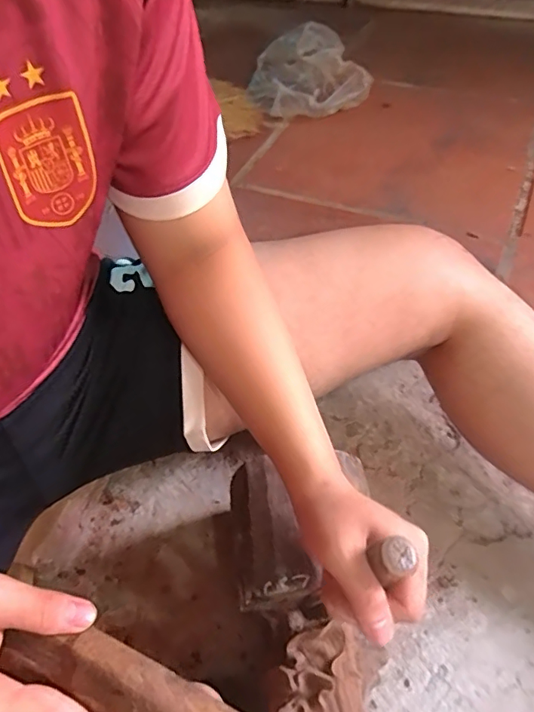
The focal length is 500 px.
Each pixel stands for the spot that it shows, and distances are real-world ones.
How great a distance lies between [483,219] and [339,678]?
722 millimetres

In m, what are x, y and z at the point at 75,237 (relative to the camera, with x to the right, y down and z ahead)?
(-0.116, -0.072, 0.307)

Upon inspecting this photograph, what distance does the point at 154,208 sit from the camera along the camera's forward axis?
36.6 cm

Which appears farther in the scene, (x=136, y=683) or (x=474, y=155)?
(x=474, y=155)

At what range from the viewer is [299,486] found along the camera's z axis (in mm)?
360

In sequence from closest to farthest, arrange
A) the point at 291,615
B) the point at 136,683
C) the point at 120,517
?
the point at 136,683 → the point at 291,615 → the point at 120,517

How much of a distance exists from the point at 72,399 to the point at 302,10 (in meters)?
1.443

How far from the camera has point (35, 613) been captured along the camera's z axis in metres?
0.281

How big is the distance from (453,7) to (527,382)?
4.160 feet

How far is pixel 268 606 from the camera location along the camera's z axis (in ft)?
1.366

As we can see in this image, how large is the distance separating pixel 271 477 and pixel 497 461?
22.7cm

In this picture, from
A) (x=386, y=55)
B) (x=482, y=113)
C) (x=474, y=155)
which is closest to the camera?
(x=474, y=155)

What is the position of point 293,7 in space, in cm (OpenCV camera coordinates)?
(7.3, -97.9, 141.9)

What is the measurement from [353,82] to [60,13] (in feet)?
3.061

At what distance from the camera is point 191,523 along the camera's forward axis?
1.804 feet

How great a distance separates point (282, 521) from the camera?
0.423 metres

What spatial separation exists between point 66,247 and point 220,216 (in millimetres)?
143

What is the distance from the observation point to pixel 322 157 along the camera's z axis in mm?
1006

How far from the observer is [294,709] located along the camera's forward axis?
0.367m

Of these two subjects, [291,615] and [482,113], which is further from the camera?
[482,113]

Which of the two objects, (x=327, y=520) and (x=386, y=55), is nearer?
(x=327, y=520)

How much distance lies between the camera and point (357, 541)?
313mm

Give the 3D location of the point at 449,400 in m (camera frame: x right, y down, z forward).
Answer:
(0.189, 0.046, 0.523)
